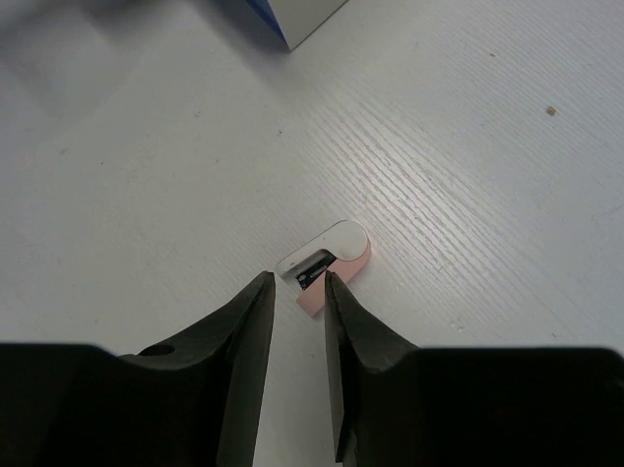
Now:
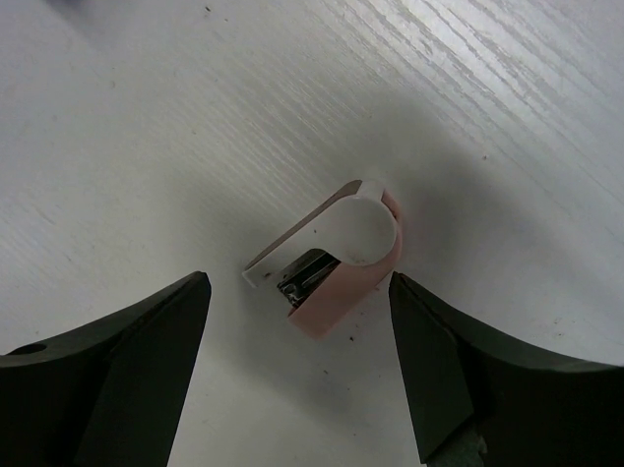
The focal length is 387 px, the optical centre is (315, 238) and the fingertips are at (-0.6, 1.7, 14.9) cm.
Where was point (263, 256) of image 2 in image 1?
[291, 253]
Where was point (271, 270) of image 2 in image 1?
[295, 261]
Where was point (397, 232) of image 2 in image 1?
[368, 242]
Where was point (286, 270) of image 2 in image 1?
[303, 262]
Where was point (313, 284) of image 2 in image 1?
[315, 276]
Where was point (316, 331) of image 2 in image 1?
[312, 313]
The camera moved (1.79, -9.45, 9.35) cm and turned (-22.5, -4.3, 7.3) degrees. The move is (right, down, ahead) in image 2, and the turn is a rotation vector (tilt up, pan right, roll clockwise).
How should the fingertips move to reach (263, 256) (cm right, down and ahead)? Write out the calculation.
Same point in image 1: (291, 253)
Lens distortion: small
Corrected for the turn = (291, 253) rotated by (22.5, 4.3, -7.3) degrees = (312, 97)
Parallax in y = 97 - 256 = -159 px
Pixels from centre = 97 - 238 = -141 px
Depth = (focal length * move down - pixels from centre * move ahead) / parallax = (387 * (-9.45) - (-141) * 9.35) / (-159) = (-3657.15 - (-1318.35)) / (-159) = -2338.8 / (-159) = 14.7 cm
Right of the camera = (x - centre x) * depth / focal length = (263 - 315) * 14.7 / 387 = -2.0 cm
Down from the camera = (y - centre y) * depth / focal length = (256 - 238) * 14.7 / 387 = 0.7 cm
Offset = (right, down, depth) - fingertips = (-2.0, 0.7, 14.7) - (-0.6, 1.7, 14.9) = (-1.4, -1.0, -0.2) cm
Would the fingertips close on that exact spot? maybe
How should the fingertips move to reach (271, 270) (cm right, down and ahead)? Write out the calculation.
Same point in image 1: (295, 261)
Lens distortion: small
Corrected for the turn = (295, 261) rotated by (22.5, 4.3, -7.3) degrees = (317, 105)
Parallax in y = 105 - 270 = -165 px
Pixels from centre = 105 - 238 = -133 px
Depth = (focal length * move down - pixels from centre * move ahead) / parallax = (387 * (-9.45) - (-133) * 9.35) / (-165) = (-3657.15 - (-1243.55)) / (-165) = -2413.6 / (-165) = 14.6 cm
Right of the camera = (x - centre x) * depth / focal length = (271 - 315) * 14.6 / 387 = -1.7 cm
Down from the camera = (y - centre y) * depth / focal length = (270 - 238) * 14.6 / 387 = 1.2 cm
Offset = (right, down, depth) - fingertips = (-1.7, 1.2, 14.6) - (-0.6, 1.7, 14.9) = (-1.1, -0.5, -0.3) cm
Would the fingertips close on that exact spot? yes
